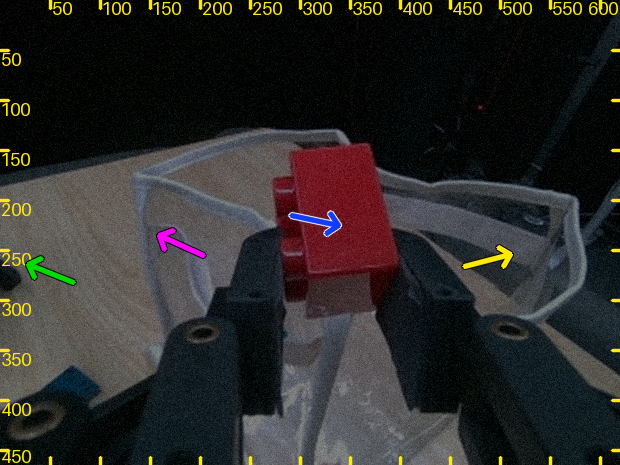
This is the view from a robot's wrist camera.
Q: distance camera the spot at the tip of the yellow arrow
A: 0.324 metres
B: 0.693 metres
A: A: 0.324 metres
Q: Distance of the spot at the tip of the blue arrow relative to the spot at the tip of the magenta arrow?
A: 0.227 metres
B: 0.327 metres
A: A: 0.227 metres
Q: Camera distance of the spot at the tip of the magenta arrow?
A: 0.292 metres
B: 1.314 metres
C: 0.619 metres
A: A: 0.292 metres
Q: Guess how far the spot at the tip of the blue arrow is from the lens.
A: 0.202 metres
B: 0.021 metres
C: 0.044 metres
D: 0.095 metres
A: D: 0.095 metres
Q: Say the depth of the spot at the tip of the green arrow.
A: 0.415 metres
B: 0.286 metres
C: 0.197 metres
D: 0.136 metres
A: A: 0.415 metres
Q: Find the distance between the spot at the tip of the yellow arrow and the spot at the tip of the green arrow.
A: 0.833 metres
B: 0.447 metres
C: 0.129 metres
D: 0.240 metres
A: B: 0.447 metres
